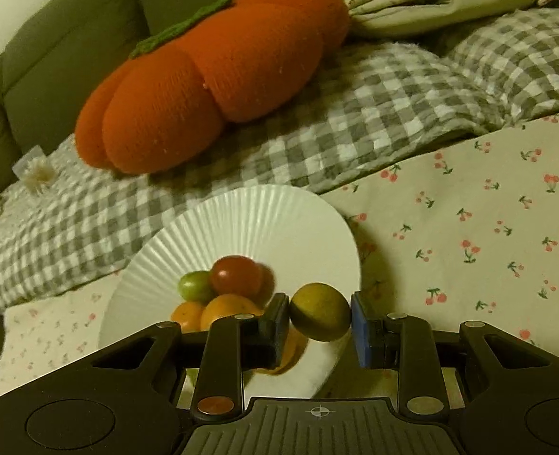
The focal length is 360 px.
nearest pick (the spot at pixel column 388, row 194, the spot at pixel column 457, row 37) ... spot at pixel column 388, row 194
the spot at pixel column 163, row 202 depth (mm) ... 355
depth reading for the spot at pixel column 54, row 165 (mm) ... 593
camera-nearest of the spot at pixel column 209, row 217 and the spot at pixel column 141, row 241 ... spot at pixel column 209, row 217
the spot at pixel column 317, row 148 depth (from camera) (mm) ... 311
